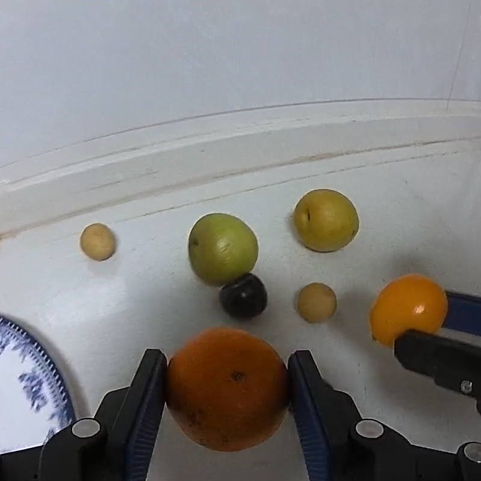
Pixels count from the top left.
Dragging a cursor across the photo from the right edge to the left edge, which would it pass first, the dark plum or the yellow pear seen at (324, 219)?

The yellow pear.

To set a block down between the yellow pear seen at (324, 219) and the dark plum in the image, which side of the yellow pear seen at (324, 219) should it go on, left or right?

Left.

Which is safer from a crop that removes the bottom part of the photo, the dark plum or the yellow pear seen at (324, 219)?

The yellow pear.

